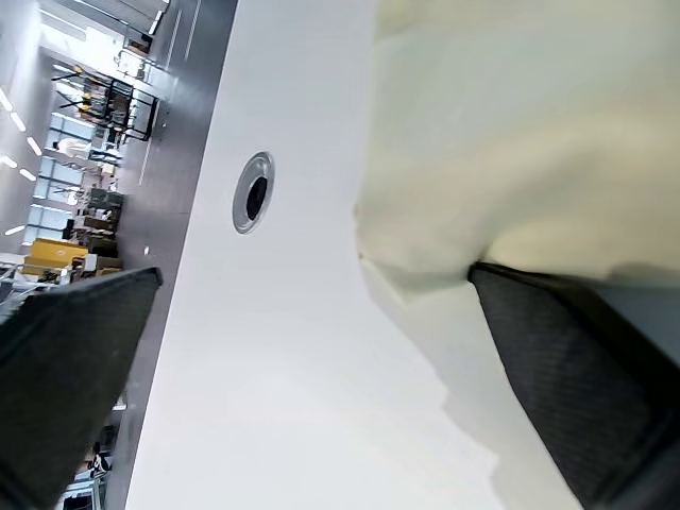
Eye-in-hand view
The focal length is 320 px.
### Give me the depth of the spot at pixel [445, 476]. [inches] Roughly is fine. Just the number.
4

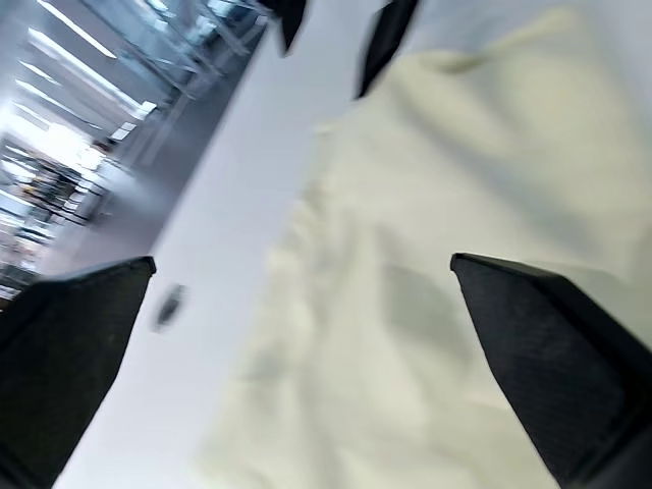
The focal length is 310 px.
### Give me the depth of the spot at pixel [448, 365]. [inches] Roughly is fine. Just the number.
6

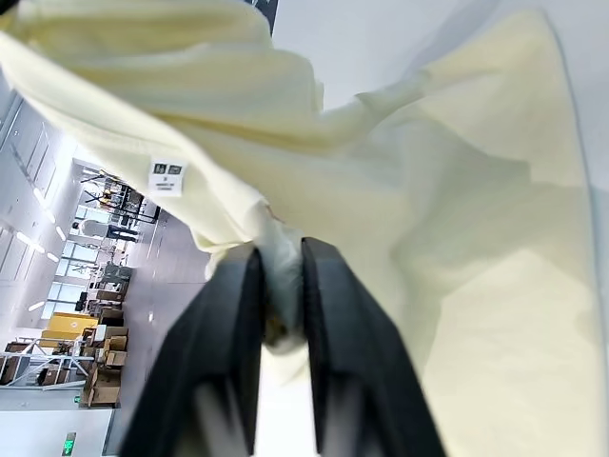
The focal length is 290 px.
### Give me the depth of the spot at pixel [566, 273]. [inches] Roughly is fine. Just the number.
6

